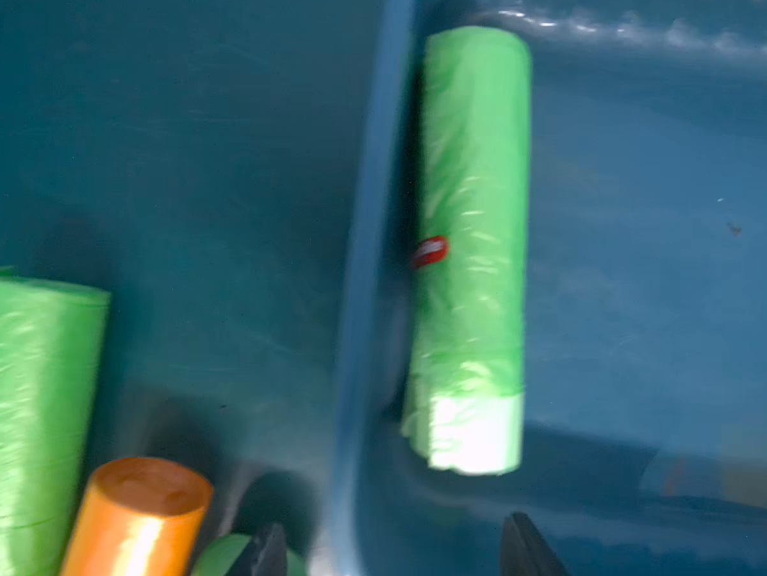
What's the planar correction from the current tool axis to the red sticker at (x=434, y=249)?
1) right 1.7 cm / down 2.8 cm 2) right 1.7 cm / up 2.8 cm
2
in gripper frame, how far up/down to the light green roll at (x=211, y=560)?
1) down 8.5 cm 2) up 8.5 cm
1
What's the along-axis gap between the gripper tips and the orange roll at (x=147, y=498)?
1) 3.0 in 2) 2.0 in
2
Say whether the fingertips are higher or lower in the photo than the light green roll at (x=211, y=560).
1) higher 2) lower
1
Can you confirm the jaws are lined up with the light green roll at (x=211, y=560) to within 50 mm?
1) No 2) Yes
1
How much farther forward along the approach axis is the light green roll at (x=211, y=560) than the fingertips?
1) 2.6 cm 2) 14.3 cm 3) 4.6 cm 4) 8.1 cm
3
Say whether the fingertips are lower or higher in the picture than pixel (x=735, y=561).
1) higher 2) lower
1
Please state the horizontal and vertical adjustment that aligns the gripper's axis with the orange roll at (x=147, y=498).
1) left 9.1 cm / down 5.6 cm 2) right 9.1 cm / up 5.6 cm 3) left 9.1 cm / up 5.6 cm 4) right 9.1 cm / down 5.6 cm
1
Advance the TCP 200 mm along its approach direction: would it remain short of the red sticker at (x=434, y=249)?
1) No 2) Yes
1
